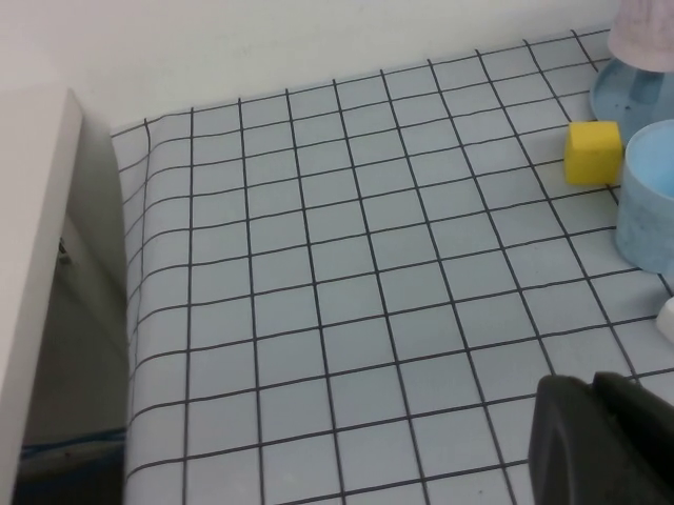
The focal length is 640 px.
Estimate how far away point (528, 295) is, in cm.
48.8
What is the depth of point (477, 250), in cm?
52.2
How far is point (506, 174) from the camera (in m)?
0.576
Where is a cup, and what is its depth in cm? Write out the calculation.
Position in the image: (648, 210)
Edges: (644, 126), (644, 270)
Size in the image = 270 - 126 = 144 px
Physical size ~ 10.7 cm
Depth = focal length * physical size / size in the image = 640 * 10.7 / 144 = 47.6 cm
